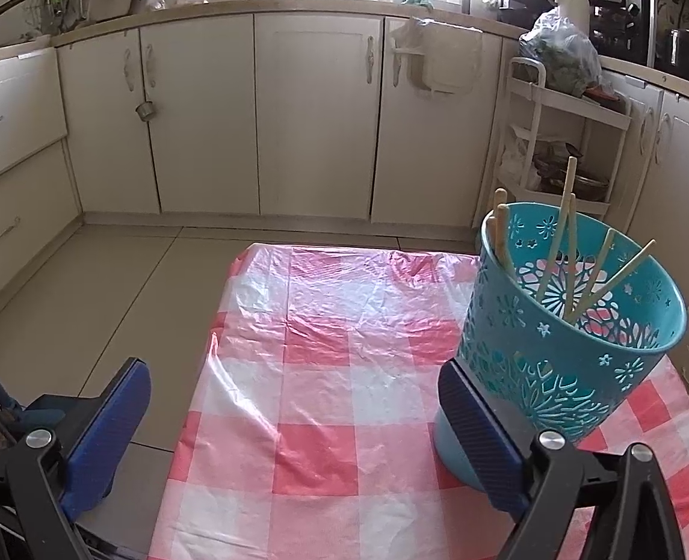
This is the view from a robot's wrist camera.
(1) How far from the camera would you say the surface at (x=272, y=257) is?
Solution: Approximately 0.403 m
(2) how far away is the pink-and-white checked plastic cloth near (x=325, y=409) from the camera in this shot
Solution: Approximately 0.261 m
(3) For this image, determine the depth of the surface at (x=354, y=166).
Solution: Approximately 1.115 m
